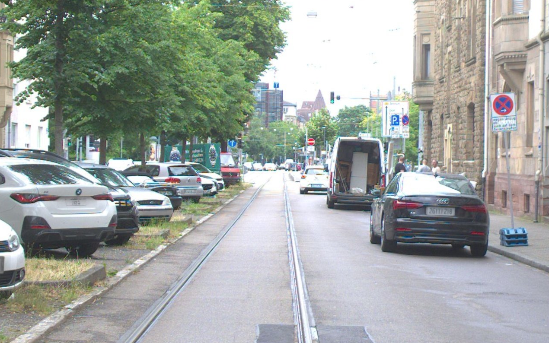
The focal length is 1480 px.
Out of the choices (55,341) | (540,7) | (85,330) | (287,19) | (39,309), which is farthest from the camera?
(287,19)

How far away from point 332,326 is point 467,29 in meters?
43.0

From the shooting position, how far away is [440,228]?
25273 millimetres

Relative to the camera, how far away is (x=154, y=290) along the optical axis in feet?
55.9

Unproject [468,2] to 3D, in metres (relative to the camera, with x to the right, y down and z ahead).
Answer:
(7.22, -6.27, 55.13)

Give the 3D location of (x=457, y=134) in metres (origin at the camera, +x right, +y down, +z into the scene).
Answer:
(7.16, -1.45, 57.91)

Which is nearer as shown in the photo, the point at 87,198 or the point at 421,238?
the point at 87,198

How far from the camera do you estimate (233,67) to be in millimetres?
53906

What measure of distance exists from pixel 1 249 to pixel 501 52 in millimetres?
34733

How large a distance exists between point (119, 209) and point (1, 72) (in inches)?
2250

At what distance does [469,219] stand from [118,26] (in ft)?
43.3

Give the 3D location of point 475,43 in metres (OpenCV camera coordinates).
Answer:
(7.15, -4.52, 52.53)

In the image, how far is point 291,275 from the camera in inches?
774

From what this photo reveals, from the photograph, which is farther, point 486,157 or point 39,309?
point 486,157

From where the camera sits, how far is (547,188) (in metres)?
38.2

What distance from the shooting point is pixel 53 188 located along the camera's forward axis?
20913 millimetres

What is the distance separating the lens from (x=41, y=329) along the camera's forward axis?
12571 millimetres

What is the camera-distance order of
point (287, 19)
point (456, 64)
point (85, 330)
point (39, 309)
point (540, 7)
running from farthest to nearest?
point (287, 19) → point (456, 64) → point (540, 7) → point (39, 309) → point (85, 330)

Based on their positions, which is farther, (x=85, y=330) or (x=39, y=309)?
(x=39, y=309)

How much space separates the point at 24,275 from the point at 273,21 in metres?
63.9

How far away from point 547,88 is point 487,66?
9.74 m

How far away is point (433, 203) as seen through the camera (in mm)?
25319

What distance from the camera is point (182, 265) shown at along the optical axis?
21000 millimetres
